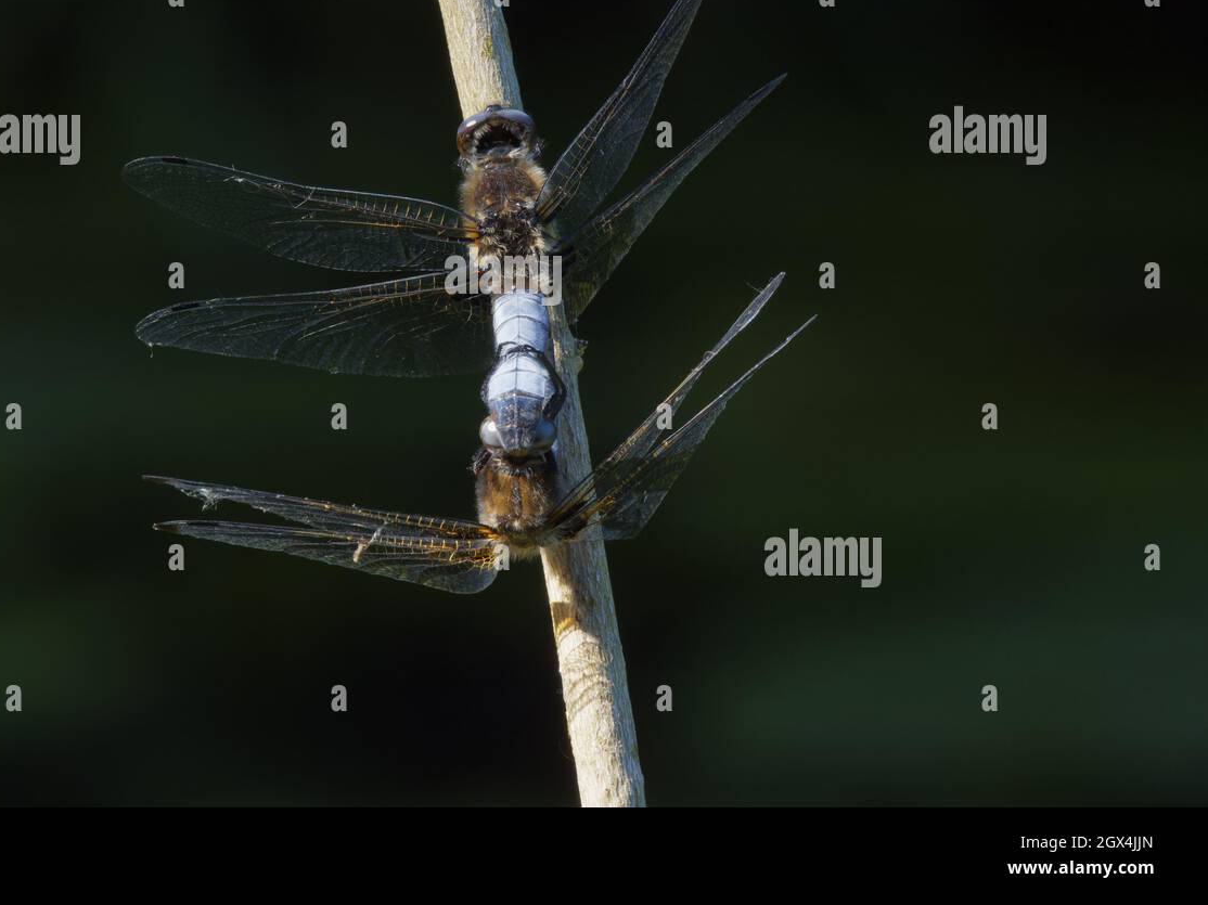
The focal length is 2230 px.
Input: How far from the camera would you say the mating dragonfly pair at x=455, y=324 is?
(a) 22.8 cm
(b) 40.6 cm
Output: (a) 22.8 cm
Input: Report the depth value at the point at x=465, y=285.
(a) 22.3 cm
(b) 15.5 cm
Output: (a) 22.3 cm
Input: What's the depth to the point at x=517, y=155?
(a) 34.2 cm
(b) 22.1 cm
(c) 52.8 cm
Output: (b) 22.1 cm
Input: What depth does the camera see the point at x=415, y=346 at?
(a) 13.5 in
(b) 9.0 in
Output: (b) 9.0 in
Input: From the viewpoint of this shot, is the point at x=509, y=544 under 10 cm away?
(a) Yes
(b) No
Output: (b) No
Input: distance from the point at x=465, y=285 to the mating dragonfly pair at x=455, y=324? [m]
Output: 0.006 m
